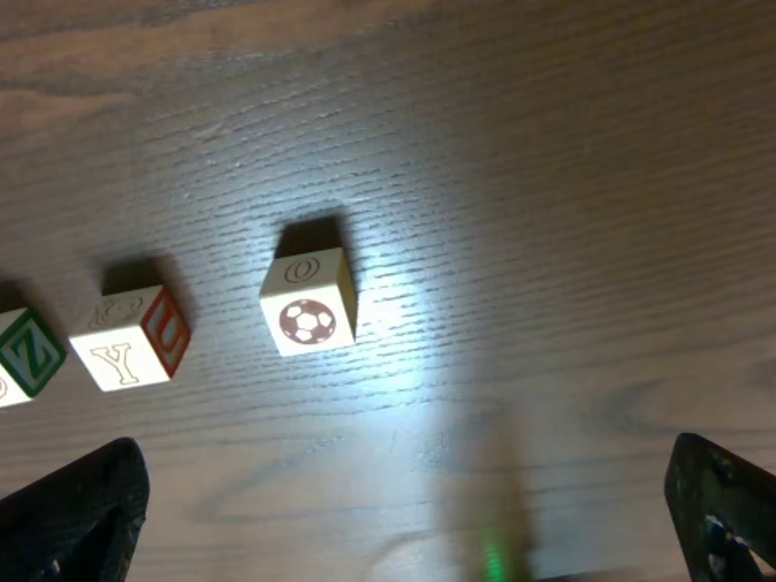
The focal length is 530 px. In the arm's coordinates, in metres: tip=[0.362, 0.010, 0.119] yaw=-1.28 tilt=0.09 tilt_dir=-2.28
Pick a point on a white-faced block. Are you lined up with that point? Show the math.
White-faced block: at (309, 299)
Spot straight below the gripper: (382, 218)
Gap right in the picture: about -0.027 m
Gap up in the picture: about -0.020 m
Picture right, in the arm's axes = (cos(yaw), sin(yaw)) = (cos(-1.28), sin(-1.28)) = (0.287, -0.958)
Picture up, in the arm's axes = (-sin(yaw), cos(yaw)) = (0.958, 0.287)
Move = gap right * picture right + gap up * picture up = -0.027 * (0.287, -0.958) + (-0.020) * (0.958, 0.287) = (-0.027, 0.020) m
Goal = tip + move = (0.362, 0.010) + (-0.027, 0.020) = (0.335, 0.030) m
Length of the move = sqrt((-0.027)^2 + 0.020^2) = 0.034 m
Lined up (within 0.02 m)? 0.034 >= 0.02, so no
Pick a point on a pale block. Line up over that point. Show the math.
Pale block: at (130, 338)
Spot straight below the gripper: (382, 218)
Gap right in the picture: about -0.098 m
Gap up in the picture: about -0.038 m
Picture right, in the arm's axes = (cos(yaw), sin(yaw)) = (cos(-1.28), sin(-1.28)) = (0.287, -0.958)
Picture up, in the arm's axes = (-sin(yaw), cos(yaw)) = (0.958, 0.287)
Move = gap right * picture right + gap up * picture up = -0.098 * (0.287, -0.958) + (-0.038) * (0.958, 0.287) = (-0.065, 0.083) m
Goal = tip + move = (0.362, 0.010) + (-0.065, 0.083) = (0.297, 0.093) m
Length of the move = sqrt((-0.065)^2 + 0.083^2) = 0.105 m
Lined up before moving (within 0.02 m)? 0.105 >= 0.02, so no
